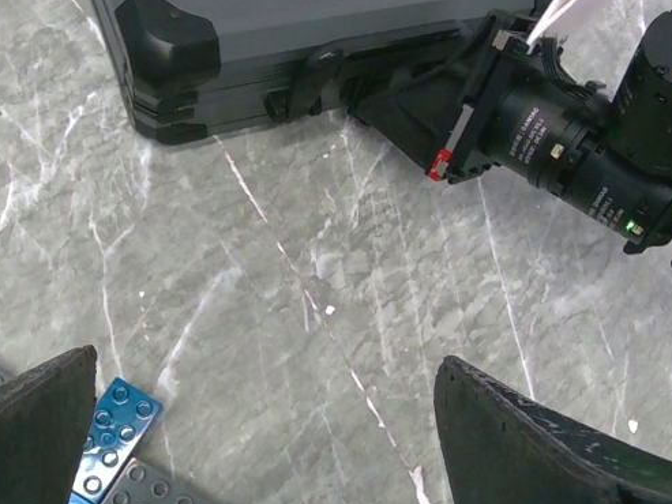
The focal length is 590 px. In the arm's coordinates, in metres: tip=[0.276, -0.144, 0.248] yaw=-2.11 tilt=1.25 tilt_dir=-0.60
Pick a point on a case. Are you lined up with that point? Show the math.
Case: at (243, 40)
Spot straight below the gripper: (199, 452)
Error right in the picture: about 0.003 m
Error up in the picture: about 0.225 m
Picture right, in the arm's axes = (cos(yaw), sin(yaw)) = (cos(-2.11), sin(-2.11)) = (-0.513, -0.858)
Picture up, in the arm's axes = (-sin(yaw), cos(yaw)) = (0.858, -0.513)
Move = error right * picture right + error up * picture up = 0.003 * (-0.513, -0.858) + 0.225 * (0.858, -0.513) = (0.192, -0.118) m
Target = tip + move = (0.276, -0.144) + (0.192, -0.118) = (0.468, -0.262) m
Distance to move = sqrt(0.192^2 + (-0.118)^2) = 0.225 m
Lined up (within 0.02 m)? 0.225 >= 0.02, so no
